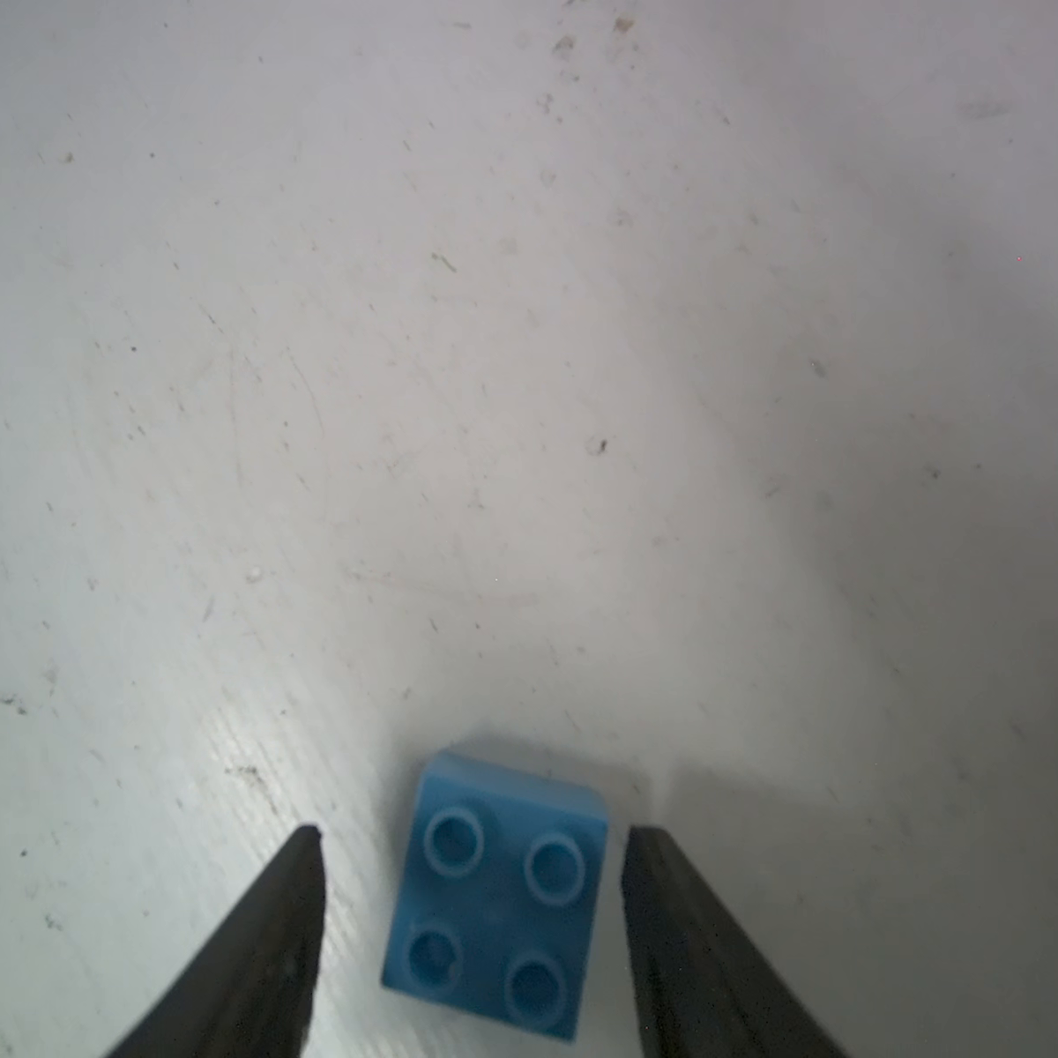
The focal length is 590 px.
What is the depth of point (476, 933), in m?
0.093
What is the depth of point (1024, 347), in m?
0.123
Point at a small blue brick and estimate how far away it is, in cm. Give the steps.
Location: (488, 949)
Edge pixels: (403, 875), (593, 913)
Size in the image = √((593 − 403)² + (913 − 875)²) = 194 px
Actual size ≈ 3.0 cm
Depth = focal length × actual size / size in the image = 590 × 3.0 / 194 = 9.1 cm
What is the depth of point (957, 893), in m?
0.108
